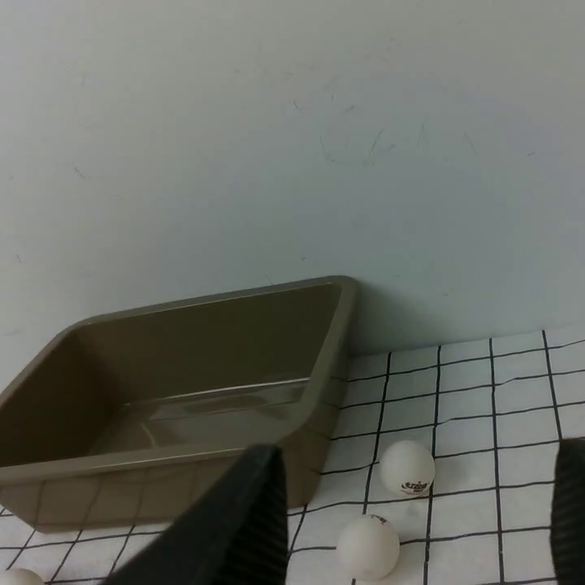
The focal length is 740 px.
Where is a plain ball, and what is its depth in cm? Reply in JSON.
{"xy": [407, 461], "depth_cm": 52.3}
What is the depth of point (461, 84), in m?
0.572
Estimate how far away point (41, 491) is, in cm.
56.6
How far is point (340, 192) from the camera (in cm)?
63.5
